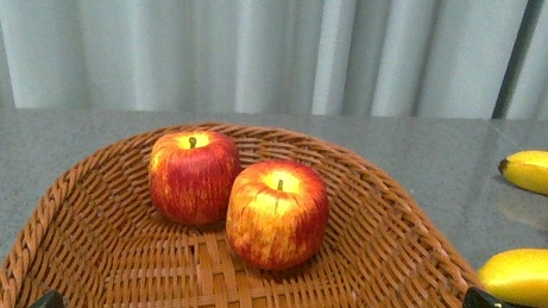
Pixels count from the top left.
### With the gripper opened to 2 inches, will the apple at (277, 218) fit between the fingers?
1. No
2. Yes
1

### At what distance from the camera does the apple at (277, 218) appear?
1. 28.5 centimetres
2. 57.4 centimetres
1

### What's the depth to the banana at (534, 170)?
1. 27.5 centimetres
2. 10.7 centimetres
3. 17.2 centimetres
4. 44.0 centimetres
4

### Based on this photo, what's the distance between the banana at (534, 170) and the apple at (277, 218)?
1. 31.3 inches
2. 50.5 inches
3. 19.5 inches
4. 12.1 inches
4

